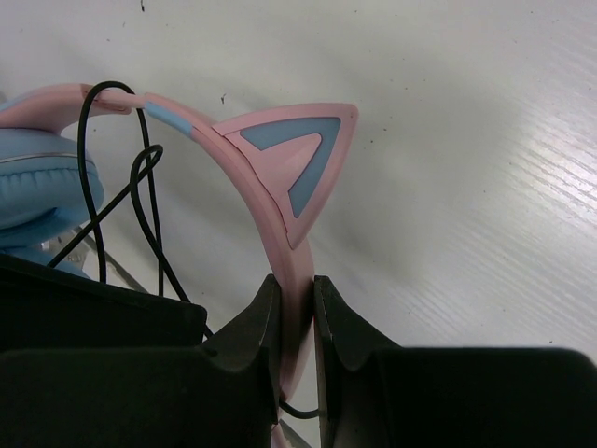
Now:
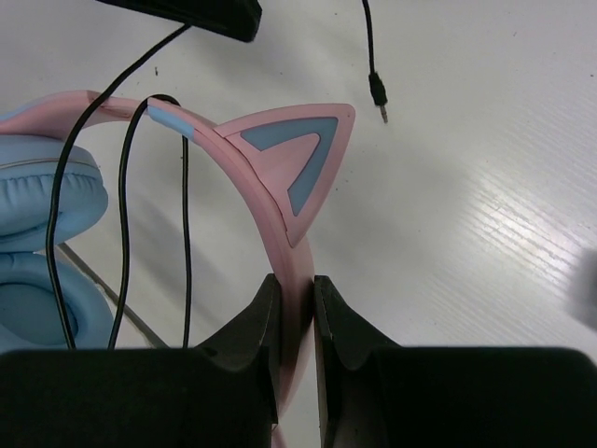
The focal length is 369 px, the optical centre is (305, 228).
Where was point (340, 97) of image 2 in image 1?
[372, 14]
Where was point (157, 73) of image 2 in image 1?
[143, 8]
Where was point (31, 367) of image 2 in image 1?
on the gripper
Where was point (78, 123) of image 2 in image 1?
moved
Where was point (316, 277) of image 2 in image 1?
on the gripper
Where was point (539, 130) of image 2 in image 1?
out of view
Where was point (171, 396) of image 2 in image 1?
on the gripper
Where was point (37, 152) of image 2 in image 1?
moved
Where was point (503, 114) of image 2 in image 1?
out of view
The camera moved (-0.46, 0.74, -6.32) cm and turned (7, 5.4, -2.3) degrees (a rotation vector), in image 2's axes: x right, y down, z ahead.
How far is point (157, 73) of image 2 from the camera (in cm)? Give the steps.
Match in image 1: (143, 8)
Lens distortion: small
Without the rotation = (143, 8) rotated by (-7, -5.4, 2.3) degrees = (120, 50)
Disparity in x = 120 - 157 = -37 px
Pixels from centre = 120 - 305 = -185 px
Depth = (focal length * move right - pixels from centre * move ahead) / disparity = (369 * (-0.46) - (-185) * (-6.32)) / (-37) = (-169.74 - 1169.2) / (-37) = -1338.94 / (-37) = 36.2 cm
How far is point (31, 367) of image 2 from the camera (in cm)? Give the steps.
Match in image 1: it moves with the camera, so can't triangulate
Estimated depth ≈ 3.3 cm
